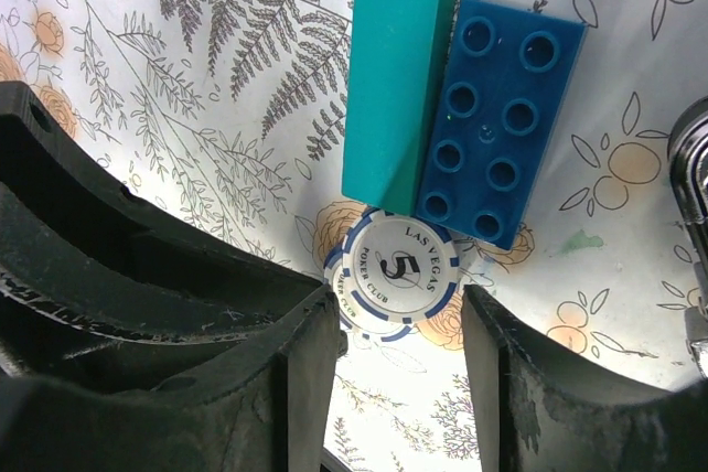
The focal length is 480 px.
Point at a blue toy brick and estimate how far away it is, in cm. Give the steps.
Pixel: (513, 46)
Endpoints: (454, 229), (525, 11)
Apparent span = √((525 - 454)² + (229 - 11)²) = 229 px
Physical span ≈ 6.2 cm
Depth = focal length · physical span / apparent span = 480 · 6.2 / 229 = 13.0 cm
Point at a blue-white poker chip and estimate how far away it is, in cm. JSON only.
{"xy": [399, 251], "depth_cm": 15.8}
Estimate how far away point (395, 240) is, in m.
0.16
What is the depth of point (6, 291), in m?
0.09
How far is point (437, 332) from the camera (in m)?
0.18
